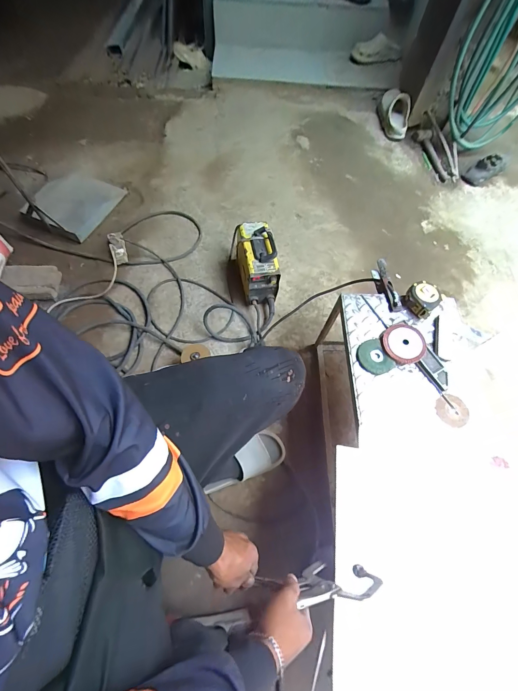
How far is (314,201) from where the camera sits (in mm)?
1307

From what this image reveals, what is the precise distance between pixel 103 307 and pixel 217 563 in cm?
87.6

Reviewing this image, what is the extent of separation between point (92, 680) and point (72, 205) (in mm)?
1279

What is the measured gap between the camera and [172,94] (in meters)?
1.429

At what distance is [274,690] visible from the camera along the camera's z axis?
69.0 centimetres

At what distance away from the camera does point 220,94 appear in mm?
1543

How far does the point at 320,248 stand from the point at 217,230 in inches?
16.70

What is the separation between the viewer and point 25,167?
4.073ft

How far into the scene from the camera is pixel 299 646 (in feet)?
1.312

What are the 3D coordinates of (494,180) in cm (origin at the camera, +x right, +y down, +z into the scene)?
(119.7, -83.6, 157.8)

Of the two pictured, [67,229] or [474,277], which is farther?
[474,277]

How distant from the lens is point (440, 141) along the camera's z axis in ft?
5.332

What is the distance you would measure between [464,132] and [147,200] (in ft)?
5.445

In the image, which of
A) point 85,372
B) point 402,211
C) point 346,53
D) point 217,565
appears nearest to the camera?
point 85,372

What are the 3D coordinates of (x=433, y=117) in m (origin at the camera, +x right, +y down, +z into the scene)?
(0.895, -1.170, 1.591)

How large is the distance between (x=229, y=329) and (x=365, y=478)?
0.646m

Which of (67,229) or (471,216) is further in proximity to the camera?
(471,216)

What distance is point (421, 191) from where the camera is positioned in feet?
4.808

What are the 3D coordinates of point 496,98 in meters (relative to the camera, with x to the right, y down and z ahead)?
(1.192, -1.240, 1.558)

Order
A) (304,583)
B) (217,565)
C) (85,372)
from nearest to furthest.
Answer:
(85,372) < (217,565) < (304,583)

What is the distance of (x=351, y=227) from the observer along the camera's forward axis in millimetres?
1326

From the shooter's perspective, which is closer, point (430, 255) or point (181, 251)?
point (181, 251)

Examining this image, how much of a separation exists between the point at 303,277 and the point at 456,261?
26.23 inches
